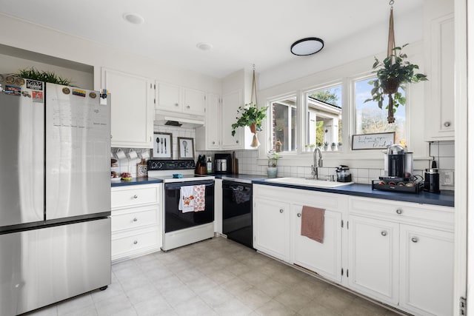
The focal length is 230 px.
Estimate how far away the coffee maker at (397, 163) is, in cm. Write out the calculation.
Endpoints: (397, 144), (397, 178)
Actual size ≈ 29.6 cm
Size in the image = 178 − 144 = 34 px
Distance from the camera = focal length × actual size ÷ size in the image = 230 × 29.6 ÷ 34 = 200.2 cm
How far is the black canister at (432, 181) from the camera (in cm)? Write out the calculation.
Endpoints: (432, 168), (432, 193)
Actual size ≈ 19.3 cm
Size in the image = 193 − 168 = 25 px
Distance from the camera = focal length × actual size ÷ size in the image = 230 × 19.3 ÷ 25 = 177.6 cm
